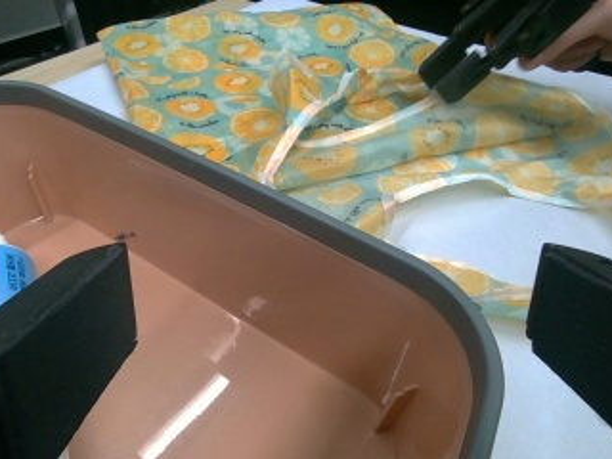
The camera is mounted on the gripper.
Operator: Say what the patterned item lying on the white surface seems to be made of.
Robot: It seems to be made of thin fabric.
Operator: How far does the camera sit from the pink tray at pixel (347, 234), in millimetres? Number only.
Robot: 152
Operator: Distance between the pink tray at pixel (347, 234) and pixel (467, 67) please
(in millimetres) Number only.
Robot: 247
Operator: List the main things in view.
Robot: Bin, patterned cloth, black gripper jaws, blue-and-white object, part of a hand, white tabletop
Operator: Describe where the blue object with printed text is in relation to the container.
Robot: The blue object is in the container, by its left side.
